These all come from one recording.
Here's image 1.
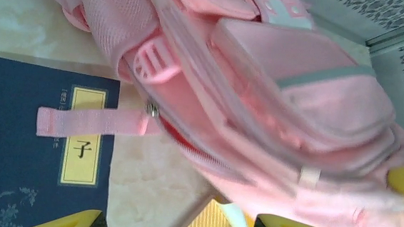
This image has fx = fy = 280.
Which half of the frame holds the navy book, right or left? left
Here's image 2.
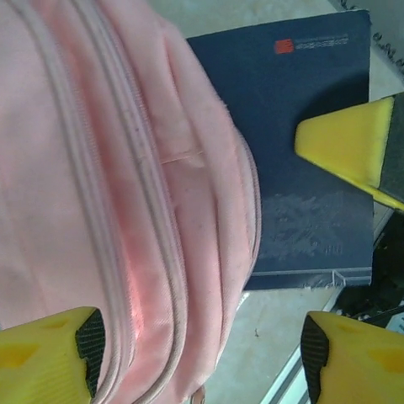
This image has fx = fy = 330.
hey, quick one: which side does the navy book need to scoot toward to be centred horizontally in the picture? left
